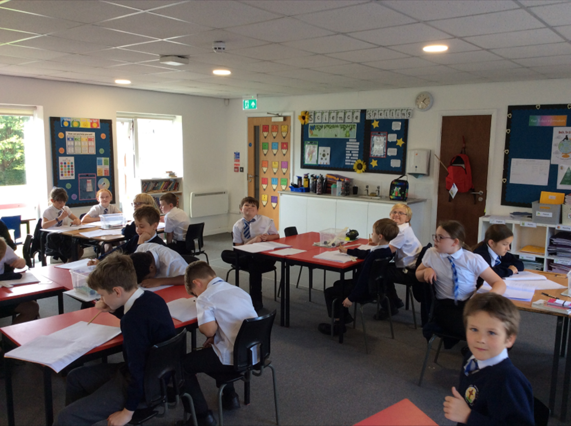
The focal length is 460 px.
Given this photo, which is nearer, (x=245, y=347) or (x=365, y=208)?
(x=245, y=347)

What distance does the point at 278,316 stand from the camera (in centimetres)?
462

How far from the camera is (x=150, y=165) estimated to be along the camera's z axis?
27.5ft

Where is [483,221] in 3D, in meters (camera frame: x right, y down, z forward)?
(2.61, 0.11, 6.04)

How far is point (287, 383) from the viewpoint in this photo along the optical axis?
3307 mm

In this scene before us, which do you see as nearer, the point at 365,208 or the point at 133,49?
the point at 133,49

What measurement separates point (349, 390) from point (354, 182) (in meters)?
4.81

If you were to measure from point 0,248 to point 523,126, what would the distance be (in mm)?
5975

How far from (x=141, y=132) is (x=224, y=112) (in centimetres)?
182

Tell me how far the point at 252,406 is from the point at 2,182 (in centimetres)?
551

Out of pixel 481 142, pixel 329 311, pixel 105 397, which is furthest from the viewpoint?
pixel 481 142

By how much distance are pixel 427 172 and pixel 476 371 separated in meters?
5.41

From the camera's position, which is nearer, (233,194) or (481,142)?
(481,142)

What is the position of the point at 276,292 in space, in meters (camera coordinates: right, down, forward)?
(-0.10, 0.91, 5.22)

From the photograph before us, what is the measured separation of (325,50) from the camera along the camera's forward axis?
4.23m

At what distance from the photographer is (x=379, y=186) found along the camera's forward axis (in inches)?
289

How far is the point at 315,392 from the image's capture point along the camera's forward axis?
3182 millimetres

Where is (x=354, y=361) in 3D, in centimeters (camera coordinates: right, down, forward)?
(55, 119, 367)

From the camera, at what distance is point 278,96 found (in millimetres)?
8367

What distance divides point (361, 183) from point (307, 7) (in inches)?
190

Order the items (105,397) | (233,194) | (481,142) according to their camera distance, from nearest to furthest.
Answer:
(105,397)
(481,142)
(233,194)

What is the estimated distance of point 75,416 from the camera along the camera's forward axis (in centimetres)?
209

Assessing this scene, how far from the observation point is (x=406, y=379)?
11.1 ft
